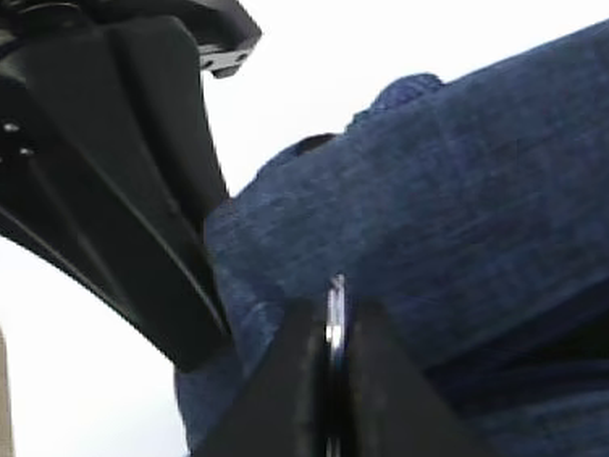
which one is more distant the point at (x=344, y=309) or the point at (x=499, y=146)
The point at (x=499, y=146) is farther.
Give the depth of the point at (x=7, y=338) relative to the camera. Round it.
Roughly 41cm from the viewpoint.
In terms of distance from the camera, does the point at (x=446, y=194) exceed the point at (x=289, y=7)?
no
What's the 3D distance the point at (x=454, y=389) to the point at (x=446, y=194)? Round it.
Approximately 3cm.
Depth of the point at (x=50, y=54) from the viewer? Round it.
The depth is 16cm.
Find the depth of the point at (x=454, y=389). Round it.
About 14cm from the camera.
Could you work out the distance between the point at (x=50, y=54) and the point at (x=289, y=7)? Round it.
Close to 38cm.
